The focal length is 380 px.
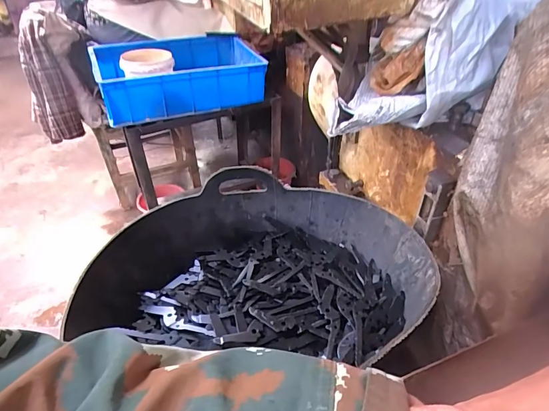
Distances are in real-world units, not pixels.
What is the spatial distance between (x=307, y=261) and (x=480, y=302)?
23.3cm

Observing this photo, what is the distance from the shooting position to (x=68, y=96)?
60.24 inches

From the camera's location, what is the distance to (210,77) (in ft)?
3.764

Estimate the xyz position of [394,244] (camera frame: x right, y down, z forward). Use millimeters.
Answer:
(174, 57, 552)

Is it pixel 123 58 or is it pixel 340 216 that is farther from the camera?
pixel 123 58

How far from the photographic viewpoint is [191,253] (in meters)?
0.635

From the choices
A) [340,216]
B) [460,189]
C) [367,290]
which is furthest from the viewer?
[340,216]

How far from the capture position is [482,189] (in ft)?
1.361

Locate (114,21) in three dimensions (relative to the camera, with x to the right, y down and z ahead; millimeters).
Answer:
(-642, -741, 1526)

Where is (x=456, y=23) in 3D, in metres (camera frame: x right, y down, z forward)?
(0.203, -0.203, 0.423)

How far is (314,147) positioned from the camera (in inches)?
71.38

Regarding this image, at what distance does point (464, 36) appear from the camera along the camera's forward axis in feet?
1.425

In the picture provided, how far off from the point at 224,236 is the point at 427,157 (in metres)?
0.348

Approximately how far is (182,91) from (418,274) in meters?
0.946

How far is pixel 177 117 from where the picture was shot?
1.259m

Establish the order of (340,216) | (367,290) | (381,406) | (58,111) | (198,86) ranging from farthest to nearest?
(58,111), (198,86), (340,216), (367,290), (381,406)

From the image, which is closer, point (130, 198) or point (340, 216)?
point (340, 216)

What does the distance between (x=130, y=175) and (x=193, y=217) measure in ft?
4.657

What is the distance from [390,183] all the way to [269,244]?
23.3 centimetres

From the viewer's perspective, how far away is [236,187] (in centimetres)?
62.3

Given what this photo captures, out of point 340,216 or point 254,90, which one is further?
point 254,90

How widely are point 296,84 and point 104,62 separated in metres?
0.754

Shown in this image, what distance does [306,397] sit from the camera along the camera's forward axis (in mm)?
182
